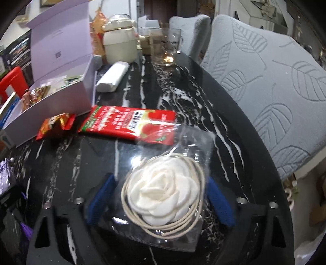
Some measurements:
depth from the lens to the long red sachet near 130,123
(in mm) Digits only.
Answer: 152
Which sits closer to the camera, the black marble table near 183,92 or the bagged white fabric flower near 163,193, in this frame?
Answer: bagged white fabric flower
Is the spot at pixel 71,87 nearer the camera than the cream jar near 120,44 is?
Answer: Yes.
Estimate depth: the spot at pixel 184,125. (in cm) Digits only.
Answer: 16
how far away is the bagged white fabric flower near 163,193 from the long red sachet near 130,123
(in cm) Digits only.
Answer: 10
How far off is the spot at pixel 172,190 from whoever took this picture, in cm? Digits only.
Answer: 9
